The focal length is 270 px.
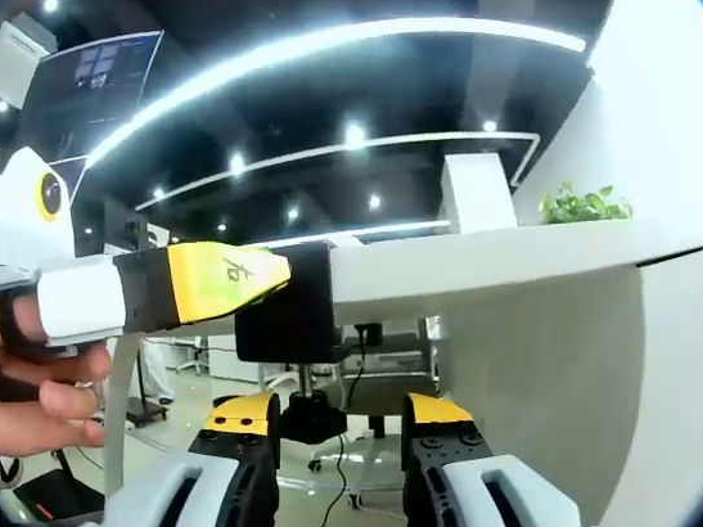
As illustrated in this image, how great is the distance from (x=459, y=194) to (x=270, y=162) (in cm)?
241.8

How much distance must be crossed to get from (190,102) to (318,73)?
143.7 centimetres

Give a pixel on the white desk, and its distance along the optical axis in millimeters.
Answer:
(498, 257), 105 millimeters

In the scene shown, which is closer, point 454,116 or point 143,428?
point 143,428

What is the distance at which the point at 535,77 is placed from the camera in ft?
6.34

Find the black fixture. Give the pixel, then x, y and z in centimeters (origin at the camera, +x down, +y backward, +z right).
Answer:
(292,321), at (2.5, -11.4, -2.5)

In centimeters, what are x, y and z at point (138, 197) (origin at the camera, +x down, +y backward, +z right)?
(-115.2, -352.0, -366.1)

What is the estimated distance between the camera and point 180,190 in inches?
138.56

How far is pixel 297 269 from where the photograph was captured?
0.12m

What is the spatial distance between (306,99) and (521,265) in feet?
10.03

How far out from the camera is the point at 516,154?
3.10 meters

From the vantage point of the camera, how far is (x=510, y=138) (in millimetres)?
2740

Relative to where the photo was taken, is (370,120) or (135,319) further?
(370,120)

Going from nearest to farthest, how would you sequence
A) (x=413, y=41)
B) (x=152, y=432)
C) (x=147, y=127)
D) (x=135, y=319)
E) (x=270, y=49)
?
(x=135, y=319)
(x=152, y=432)
(x=270, y=49)
(x=413, y=41)
(x=147, y=127)

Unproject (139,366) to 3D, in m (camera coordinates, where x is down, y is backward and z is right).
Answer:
(0.736, -1.389, -1.498)

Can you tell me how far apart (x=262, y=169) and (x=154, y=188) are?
1.95 metres

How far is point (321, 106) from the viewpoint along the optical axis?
2636mm

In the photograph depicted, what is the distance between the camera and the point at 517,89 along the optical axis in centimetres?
216.7

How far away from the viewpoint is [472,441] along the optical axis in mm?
63
